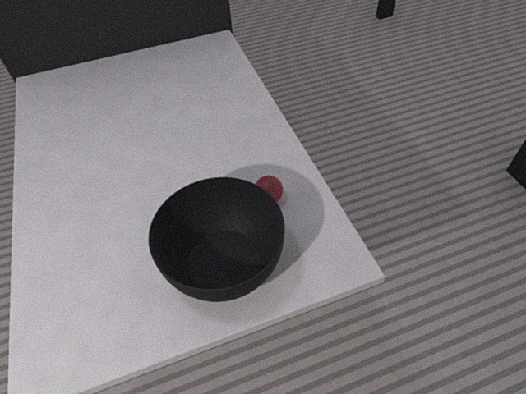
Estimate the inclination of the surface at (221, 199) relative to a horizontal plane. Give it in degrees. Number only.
71

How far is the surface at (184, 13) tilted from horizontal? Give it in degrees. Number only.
90

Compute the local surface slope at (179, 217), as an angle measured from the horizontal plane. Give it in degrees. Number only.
71

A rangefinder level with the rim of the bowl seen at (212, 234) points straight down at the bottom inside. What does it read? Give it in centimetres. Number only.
12.0

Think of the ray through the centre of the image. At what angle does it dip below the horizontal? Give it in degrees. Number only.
51

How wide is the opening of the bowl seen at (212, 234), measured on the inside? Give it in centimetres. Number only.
24.4

